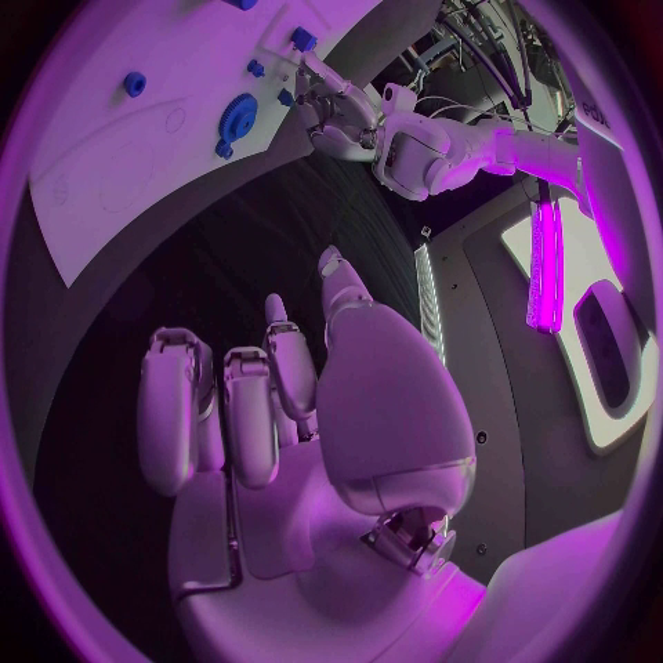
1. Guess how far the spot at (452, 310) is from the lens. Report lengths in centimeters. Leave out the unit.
177.0
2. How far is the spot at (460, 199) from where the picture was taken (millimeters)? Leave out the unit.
2327
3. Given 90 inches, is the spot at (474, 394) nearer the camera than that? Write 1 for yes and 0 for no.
1
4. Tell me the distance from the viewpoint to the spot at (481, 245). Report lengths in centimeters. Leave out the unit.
185.7
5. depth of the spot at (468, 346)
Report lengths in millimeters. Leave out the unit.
1410
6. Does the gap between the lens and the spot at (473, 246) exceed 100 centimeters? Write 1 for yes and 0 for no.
1
